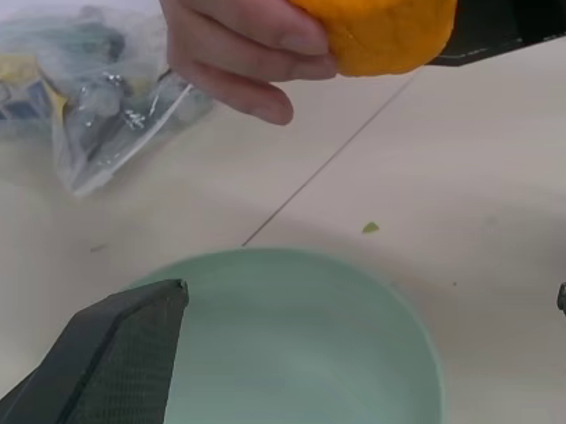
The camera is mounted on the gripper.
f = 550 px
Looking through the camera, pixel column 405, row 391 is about 9.5 inches away.
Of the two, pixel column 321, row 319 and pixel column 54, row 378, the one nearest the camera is pixel column 54, row 378.
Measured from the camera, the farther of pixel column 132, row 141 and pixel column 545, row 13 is pixel column 132, row 141.
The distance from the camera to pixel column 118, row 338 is 2.9 inches.
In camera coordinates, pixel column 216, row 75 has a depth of 8.3 inches.
